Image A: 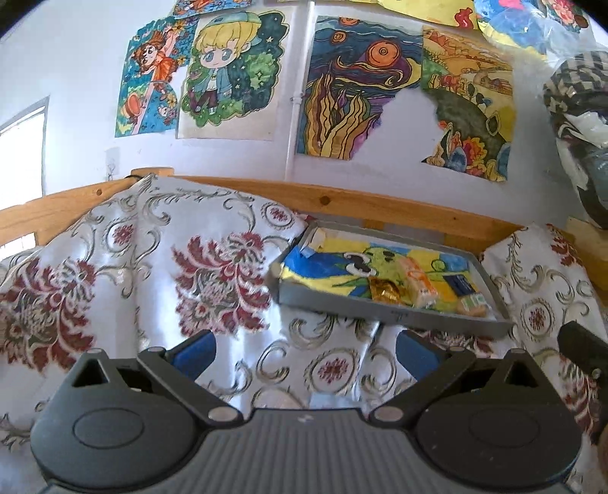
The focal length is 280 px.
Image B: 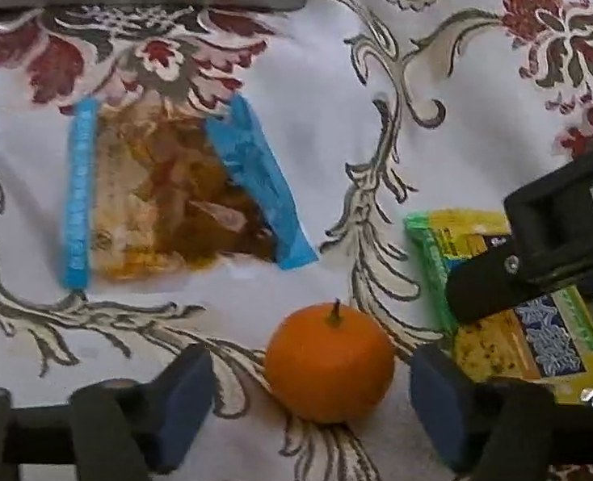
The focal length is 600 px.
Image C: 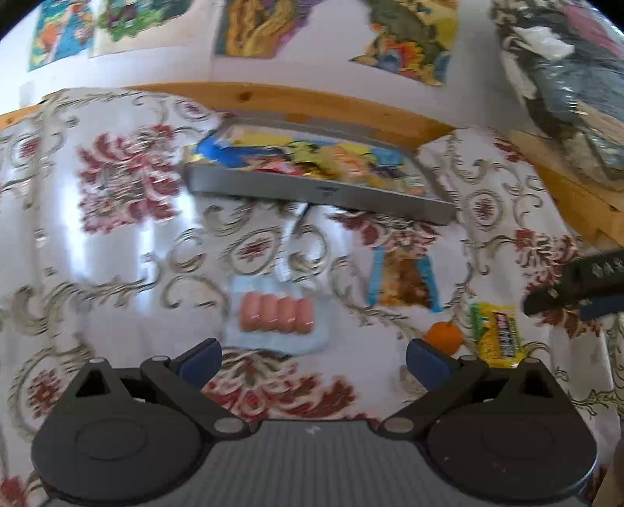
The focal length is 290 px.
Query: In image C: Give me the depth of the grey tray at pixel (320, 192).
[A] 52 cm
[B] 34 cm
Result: [B]
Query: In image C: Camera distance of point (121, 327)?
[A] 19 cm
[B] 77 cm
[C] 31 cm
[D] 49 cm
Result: [A]
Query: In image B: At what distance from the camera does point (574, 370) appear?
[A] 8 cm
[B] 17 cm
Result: [B]
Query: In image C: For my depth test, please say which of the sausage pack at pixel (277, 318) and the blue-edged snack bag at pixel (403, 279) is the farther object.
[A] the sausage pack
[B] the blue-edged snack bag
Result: [B]
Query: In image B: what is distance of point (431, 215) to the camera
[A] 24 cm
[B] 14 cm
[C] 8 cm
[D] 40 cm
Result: [A]
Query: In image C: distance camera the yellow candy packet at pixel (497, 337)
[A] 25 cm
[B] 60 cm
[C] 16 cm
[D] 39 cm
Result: [A]
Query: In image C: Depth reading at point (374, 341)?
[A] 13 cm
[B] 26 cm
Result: [B]
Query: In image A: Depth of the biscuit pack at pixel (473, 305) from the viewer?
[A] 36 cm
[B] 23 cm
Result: [A]
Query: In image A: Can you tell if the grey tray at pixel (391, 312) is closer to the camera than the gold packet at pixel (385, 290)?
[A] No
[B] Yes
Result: [B]
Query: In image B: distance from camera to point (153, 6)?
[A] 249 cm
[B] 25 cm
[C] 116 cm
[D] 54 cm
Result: [B]
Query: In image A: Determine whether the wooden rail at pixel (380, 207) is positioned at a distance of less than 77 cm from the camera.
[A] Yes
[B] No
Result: [A]
